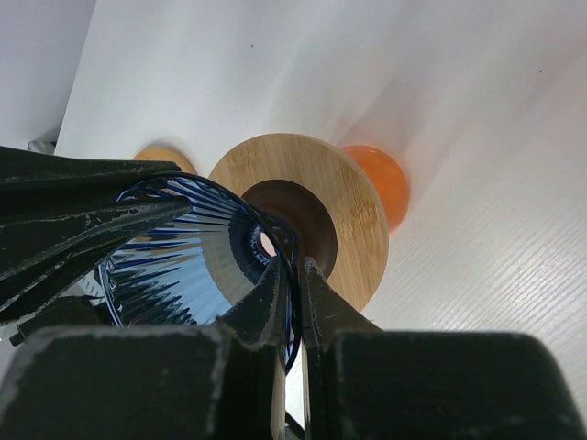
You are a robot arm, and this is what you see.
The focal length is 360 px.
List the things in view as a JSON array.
["black gripper", "blue ribbed cone", "round wooden object with a dark center", "orange rounded object", "white surface"]
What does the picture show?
A black gripper holds a blue ribbed cone above a white surface, with a round wooden object and something orange behind it.
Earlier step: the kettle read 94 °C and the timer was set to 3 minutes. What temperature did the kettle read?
The kettle read 94 °C.
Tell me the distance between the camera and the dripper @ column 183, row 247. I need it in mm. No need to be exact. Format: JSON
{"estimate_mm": 173}
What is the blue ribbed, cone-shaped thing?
Probably a coffee dripper
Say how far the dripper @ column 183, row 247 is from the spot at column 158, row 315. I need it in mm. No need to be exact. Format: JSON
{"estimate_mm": 34}
